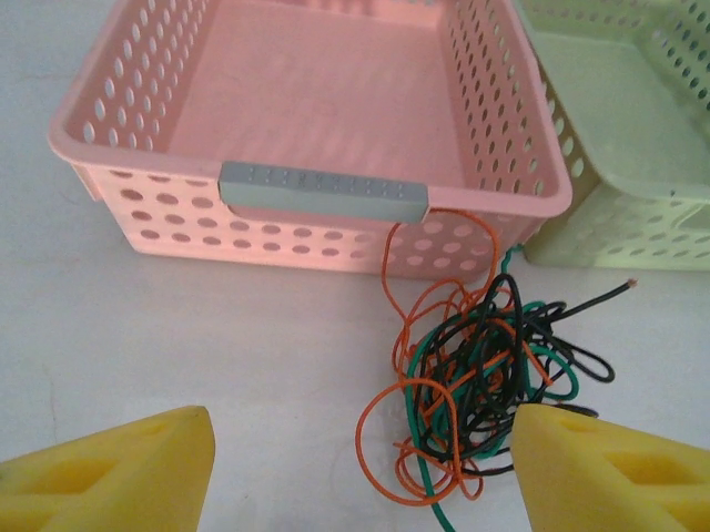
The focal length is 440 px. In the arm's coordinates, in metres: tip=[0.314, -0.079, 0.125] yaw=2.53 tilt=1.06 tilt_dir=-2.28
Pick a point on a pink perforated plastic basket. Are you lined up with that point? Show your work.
Pink perforated plastic basket: pixel (143, 205)
Going straight down, the gripper lands at: (318, 495)
Error right in the image ≈ -0.086 m
Error up in the image ≈ 0.103 m
Image right, in the arm's axes = (cos(yaw), sin(yaw)) = (cos(2.53), sin(2.53)) = (-0.819, 0.574)
Image up, in the arm's axes = (-sin(yaw), cos(yaw)) = (-0.574, -0.819)
Move = error right * image right + error up * image up = -0.086 * (-0.819, 0.574) + 0.103 * (-0.574, -0.819) = (0.011, -0.134) m
New position = tip + move = (0.314, -0.079) + (0.011, -0.134) = (0.325, -0.213) m
Distance to move = sqrt(0.011^2 + (-0.134)^2) = 0.134 m
Lined up (within 0.02 m)? 0.134 >= 0.02, so no
